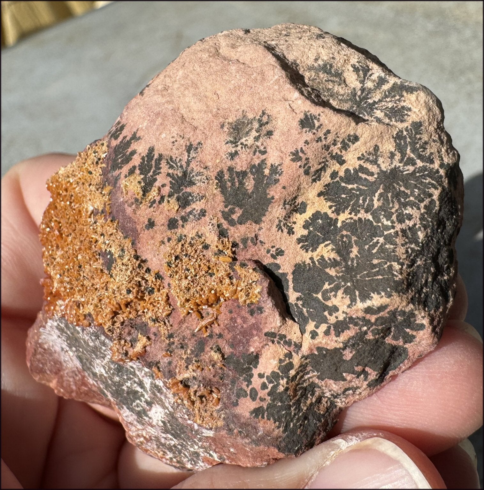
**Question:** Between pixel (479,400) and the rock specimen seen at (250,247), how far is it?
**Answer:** ~0.048 meters

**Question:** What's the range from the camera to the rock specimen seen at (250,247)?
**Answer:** ~0.118 meters

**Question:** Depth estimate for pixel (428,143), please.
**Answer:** ~0.116 meters

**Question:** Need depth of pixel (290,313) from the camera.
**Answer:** ~0.118 meters

